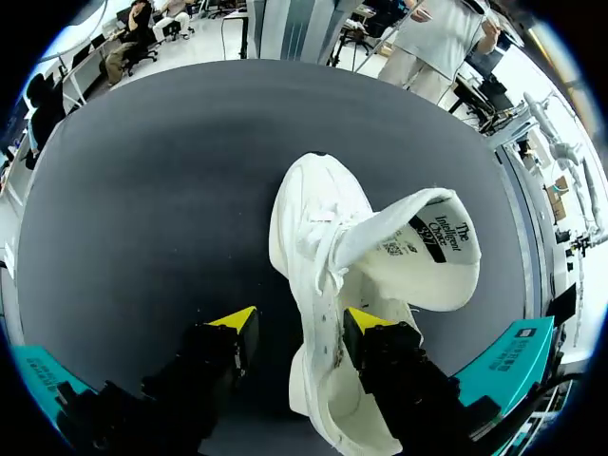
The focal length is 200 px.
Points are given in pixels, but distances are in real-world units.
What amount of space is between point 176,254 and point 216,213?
0.06m

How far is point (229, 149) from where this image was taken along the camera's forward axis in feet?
0.76

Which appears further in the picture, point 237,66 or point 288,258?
point 237,66

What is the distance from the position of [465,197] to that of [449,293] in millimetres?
367

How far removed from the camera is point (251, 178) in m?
0.23

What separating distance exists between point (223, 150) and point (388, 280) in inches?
9.34

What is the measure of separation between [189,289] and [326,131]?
10.82 inches

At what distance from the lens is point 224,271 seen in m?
0.19

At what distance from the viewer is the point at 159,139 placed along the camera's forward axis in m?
0.22

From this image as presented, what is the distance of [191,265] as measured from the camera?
0.19 meters

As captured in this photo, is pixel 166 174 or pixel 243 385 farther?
pixel 166 174

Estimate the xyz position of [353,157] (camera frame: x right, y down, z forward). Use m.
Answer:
(0.073, -0.108, 0.266)

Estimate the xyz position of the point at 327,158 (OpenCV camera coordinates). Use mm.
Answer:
(23, -69, 176)

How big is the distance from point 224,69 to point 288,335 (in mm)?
474

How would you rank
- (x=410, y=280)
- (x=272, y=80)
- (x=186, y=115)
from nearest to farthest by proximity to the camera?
(x=410, y=280) < (x=186, y=115) < (x=272, y=80)

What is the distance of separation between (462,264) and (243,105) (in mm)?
330

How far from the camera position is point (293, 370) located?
0.549ft

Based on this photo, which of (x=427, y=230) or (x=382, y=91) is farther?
(x=382, y=91)

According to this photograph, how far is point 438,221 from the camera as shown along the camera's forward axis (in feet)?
0.21

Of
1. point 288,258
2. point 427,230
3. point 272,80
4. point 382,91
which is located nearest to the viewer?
point 427,230

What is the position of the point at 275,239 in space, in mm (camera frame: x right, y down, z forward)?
(-25, 7, 191)

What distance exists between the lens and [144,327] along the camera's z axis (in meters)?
0.15

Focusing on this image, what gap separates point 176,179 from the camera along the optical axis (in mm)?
208
